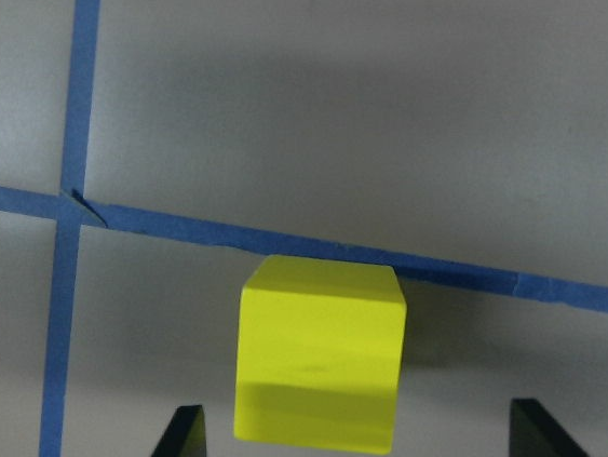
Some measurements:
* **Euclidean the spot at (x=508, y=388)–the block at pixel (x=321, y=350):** 9.3 cm.
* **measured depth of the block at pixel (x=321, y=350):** 15.2 cm.
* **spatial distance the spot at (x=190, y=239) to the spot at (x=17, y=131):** 8.1 cm.
